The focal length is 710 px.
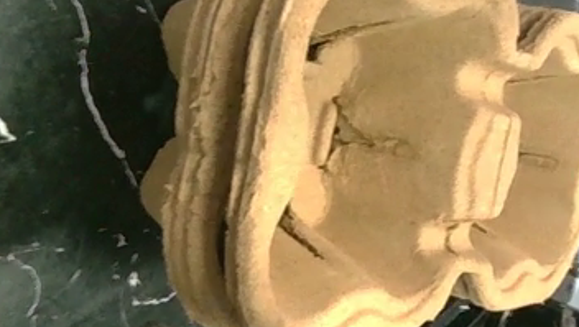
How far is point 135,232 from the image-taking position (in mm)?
202

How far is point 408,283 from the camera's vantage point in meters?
0.207

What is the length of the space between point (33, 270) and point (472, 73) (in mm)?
136

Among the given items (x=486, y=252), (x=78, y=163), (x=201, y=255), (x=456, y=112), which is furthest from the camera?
(x=486, y=252)

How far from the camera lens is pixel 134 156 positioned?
7.72 inches

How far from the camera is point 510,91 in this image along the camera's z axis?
292 millimetres

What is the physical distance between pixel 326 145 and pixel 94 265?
0.250ft

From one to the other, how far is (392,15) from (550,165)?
14.8cm

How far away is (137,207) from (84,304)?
0.031 metres

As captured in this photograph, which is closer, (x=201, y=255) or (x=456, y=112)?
(x=201, y=255)

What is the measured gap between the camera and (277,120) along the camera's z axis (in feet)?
0.457

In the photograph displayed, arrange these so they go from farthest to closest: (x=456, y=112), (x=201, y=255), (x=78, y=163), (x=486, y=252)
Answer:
(x=486, y=252)
(x=456, y=112)
(x=78, y=163)
(x=201, y=255)

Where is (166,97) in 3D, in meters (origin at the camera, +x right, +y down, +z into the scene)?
(-0.034, -0.018, 0.201)

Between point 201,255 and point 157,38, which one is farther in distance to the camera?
point 157,38

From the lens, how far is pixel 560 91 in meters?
0.286

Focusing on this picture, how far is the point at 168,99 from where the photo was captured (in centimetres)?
20.1

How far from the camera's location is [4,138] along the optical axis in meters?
0.168

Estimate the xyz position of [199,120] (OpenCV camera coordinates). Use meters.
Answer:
(-0.018, -0.008, 0.146)

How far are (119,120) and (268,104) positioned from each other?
67 mm

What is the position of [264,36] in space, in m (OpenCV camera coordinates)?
(-0.005, -0.023, 0.139)

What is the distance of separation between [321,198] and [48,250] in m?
0.085

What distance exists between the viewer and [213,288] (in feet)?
0.506
